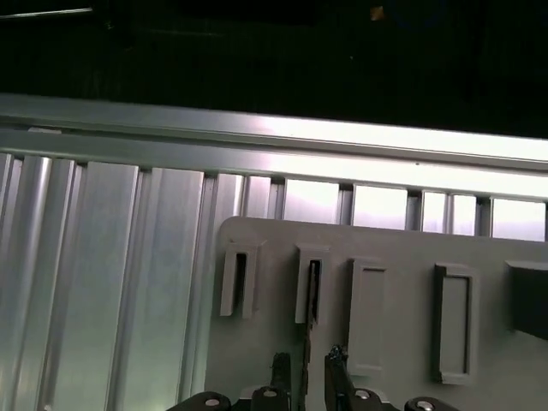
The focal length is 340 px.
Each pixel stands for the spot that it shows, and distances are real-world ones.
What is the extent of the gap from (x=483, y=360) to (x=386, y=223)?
0.090 meters

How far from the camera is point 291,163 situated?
7.70 inches

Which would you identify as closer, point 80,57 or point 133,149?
point 133,149

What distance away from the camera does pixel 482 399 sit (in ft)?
0.593

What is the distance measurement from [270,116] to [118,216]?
0.342 ft

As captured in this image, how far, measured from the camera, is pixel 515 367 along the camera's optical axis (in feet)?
0.596

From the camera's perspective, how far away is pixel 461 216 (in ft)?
0.636

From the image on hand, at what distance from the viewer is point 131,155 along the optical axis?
0.196 m

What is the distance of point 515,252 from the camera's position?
0.612 feet

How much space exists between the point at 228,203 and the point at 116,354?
106 mm

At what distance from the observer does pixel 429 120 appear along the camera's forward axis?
38.37 inches

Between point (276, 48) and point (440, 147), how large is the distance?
0.908 metres

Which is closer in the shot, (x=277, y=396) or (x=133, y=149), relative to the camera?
(x=277, y=396)

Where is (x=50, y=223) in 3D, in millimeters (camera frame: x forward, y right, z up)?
(195, -128, -8)

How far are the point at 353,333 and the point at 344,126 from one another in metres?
0.114

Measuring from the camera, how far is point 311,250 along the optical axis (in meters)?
0.170

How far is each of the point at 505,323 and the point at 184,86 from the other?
0.974 m

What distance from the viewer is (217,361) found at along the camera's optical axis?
0.184 metres

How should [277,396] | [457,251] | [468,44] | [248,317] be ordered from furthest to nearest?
1. [468,44]
2. [457,251]
3. [248,317]
4. [277,396]

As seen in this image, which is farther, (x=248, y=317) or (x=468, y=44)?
(x=468, y=44)

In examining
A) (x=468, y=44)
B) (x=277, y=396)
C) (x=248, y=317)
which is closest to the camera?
(x=277, y=396)

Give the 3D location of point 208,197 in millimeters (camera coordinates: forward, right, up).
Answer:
(195, -37, 7)

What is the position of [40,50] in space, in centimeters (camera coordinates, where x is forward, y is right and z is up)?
(99.5, -68.9, 47.5)
